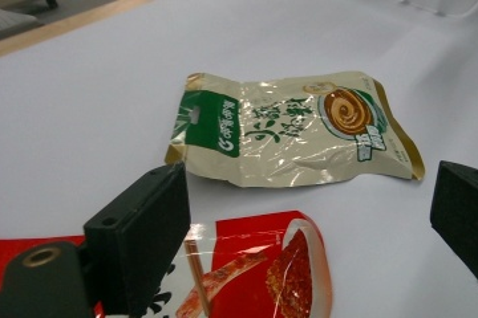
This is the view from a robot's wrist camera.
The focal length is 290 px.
Question: How long do you think the cream-and-green packet seen at <296, 130> is (cm)?
Answer: 17.5 centimeters

Question: The red snack packet seen at <263, 272> — depth (cm)?
Answer: 15.0 centimeters

